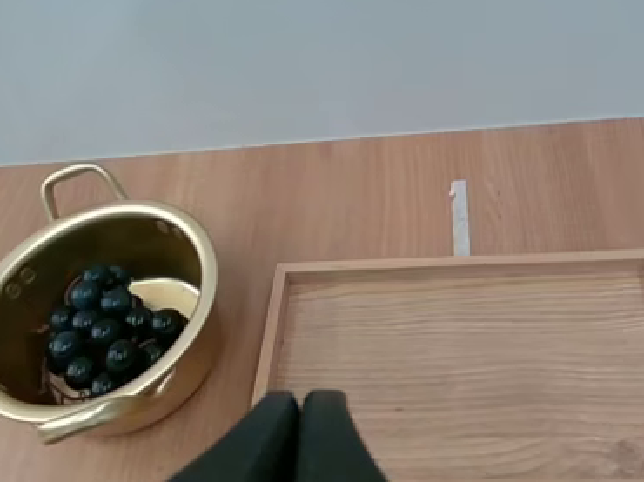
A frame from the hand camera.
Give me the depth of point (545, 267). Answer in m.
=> 0.443 m.
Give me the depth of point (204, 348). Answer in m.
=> 0.451 m.
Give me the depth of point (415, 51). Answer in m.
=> 0.509 m.
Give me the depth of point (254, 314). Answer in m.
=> 0.493 m.
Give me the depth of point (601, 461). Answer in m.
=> 0.366 m.
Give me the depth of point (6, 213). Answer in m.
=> 0.618 m.
